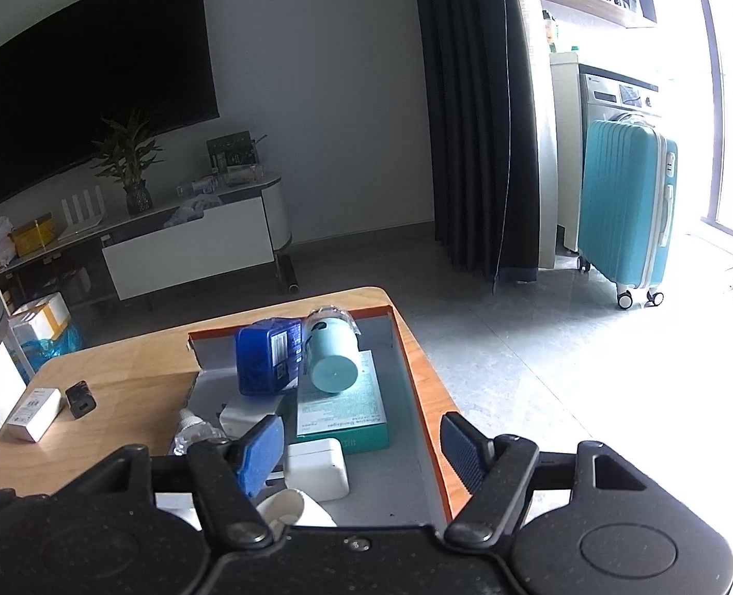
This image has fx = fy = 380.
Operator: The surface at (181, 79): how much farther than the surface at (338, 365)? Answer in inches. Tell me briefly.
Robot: 36.7 inches farther.
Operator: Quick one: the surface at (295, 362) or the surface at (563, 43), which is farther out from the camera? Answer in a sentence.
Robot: The surface at (563, 43) is the more distant one.
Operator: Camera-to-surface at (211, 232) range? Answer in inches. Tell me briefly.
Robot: 45.2 inches, roughly.
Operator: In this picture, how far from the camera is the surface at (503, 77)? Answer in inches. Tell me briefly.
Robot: Somewhere near 37.6 inches.
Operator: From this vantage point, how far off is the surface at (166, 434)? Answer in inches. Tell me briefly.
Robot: Depth: 12.3 inches.
